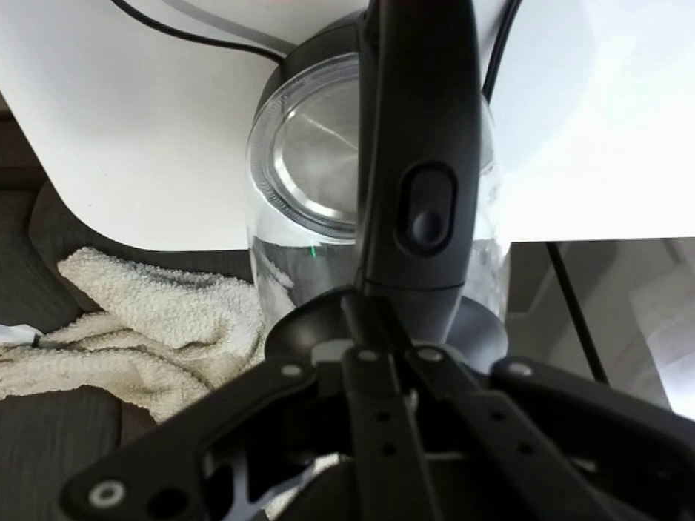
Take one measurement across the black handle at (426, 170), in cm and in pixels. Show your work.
Actual size ≈ 4.3 cm
Opposite edges: (359, 169), (479, 171)
Size in the image = √((479 - 359)² + (171 - 169)²) = 120 px
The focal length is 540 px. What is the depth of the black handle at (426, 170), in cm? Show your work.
Distance from the camera = focal length · actual size / size in the image = 540 · 4.3 / 120 = 19.4 cm
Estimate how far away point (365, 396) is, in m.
0.103
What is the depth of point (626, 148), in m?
0.412
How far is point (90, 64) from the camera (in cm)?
37.8
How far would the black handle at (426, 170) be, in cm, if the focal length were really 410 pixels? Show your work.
Distance from the camera = focal length · actual size / size in the image = 410 · 4.3 / 120 = 14.7 cm
